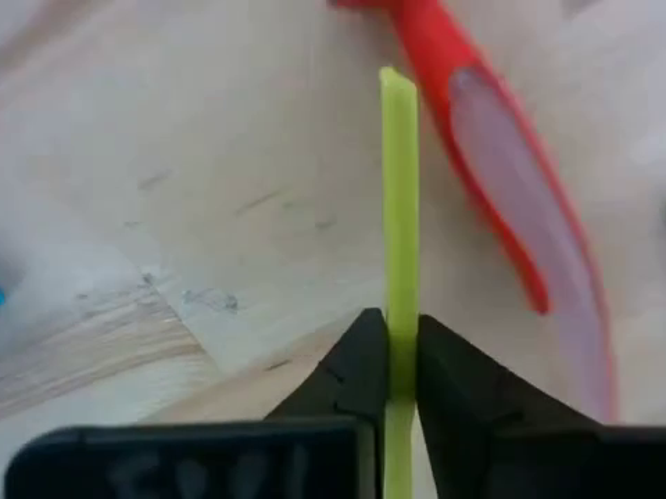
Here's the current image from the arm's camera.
**Question:** Which has the larger depth value, the spot at pixel (x=207, y=415) or the lime brush at (x=397, y=208)? Reply in plain English.
**Answer:** The spot at pixel (x=207, y=415), I'd say.

**Question:** From the camera's point of view, is the spot at pixel (x=430, y=284) or the spot at pixel (x=404, y=319) farther away? Reply in plain English.
**Answer:** Farther: the spot at pixel (x=430, y=284)

**Question:** What's the range from the camera to the spot at pixel (x=236, y=370), in inches? Reply in plain English.
**Answer:** Around 5.6 inches.

